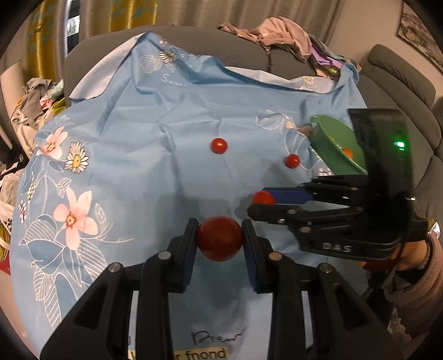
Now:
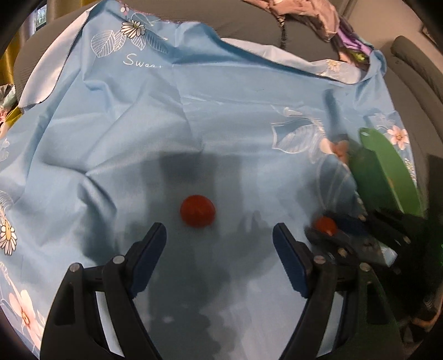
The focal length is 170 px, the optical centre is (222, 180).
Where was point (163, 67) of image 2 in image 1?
[187, 85]
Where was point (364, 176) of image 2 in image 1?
[315, 137]
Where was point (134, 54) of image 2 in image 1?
[168, 75]
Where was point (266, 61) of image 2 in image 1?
[257, 82]
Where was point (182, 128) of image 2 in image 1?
[208, 114]
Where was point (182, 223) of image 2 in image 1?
[211, 152]
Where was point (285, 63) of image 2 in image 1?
[270, 82]
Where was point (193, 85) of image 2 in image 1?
[210, 97]
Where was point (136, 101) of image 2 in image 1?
[183, 100]
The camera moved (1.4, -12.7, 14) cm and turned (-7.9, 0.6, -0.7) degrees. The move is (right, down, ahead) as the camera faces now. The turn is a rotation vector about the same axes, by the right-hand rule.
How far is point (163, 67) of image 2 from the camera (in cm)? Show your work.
In image 1: (187, 85)
Lens distortion: too large to triangulate
Estimated depth ~ 27.8 cm
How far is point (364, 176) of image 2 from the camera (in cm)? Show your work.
In image 1: (315, 137)
Lens distortion: too large to triangulate
Estimated depth ~ 16.2 cm
